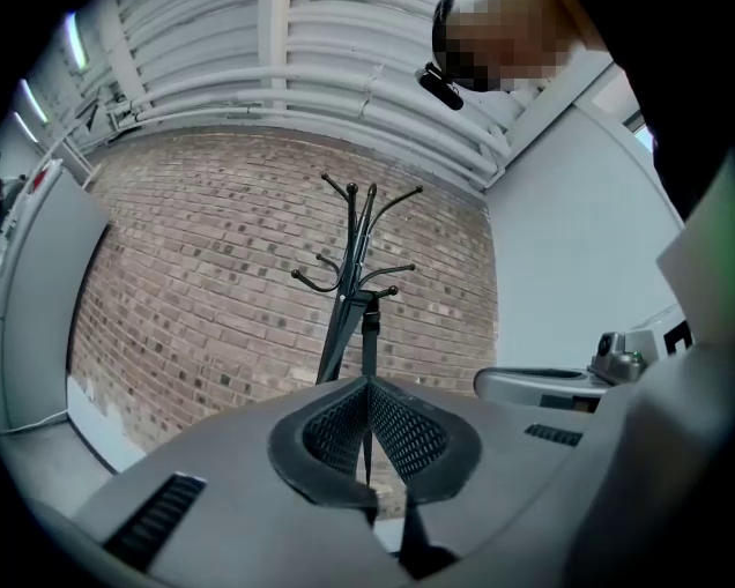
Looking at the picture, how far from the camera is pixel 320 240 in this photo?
0.766m

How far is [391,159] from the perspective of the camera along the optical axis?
105.3cm

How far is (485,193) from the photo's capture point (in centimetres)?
124.6

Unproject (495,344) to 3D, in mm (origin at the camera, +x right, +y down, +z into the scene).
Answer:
(751, 301, 874)

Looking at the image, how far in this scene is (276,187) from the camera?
2.557 ft

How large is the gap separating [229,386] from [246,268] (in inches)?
19.14

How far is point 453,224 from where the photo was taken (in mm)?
1022

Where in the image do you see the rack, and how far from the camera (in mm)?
(358, 266), 440 mm

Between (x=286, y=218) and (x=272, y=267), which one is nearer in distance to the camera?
(x=272, y=267)

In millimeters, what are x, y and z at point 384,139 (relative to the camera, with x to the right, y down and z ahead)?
(121, -1109, 1000)

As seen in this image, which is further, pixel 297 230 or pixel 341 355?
pixel 297 230

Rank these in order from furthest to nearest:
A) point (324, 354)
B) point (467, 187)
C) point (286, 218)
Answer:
point (467, 187), point (286, 218), point (324, 354)

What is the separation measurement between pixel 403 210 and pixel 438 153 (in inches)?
22.31

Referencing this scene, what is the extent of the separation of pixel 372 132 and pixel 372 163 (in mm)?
220

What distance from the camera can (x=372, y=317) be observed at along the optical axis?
386 mm

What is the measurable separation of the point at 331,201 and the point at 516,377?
3.159 ft

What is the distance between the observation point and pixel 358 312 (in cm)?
39.0

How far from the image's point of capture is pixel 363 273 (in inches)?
30.60
